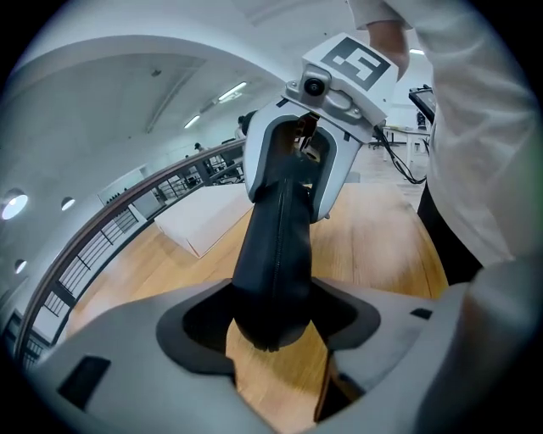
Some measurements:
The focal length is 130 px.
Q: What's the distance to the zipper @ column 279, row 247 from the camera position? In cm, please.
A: 9.5 centimetres
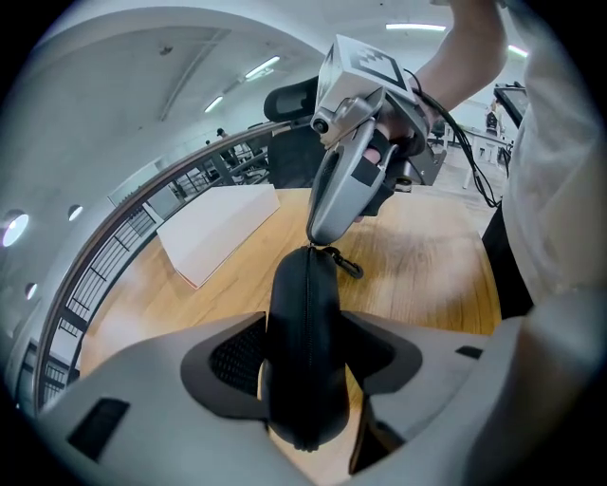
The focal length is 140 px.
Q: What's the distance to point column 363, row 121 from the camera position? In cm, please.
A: 8.5 centimetres
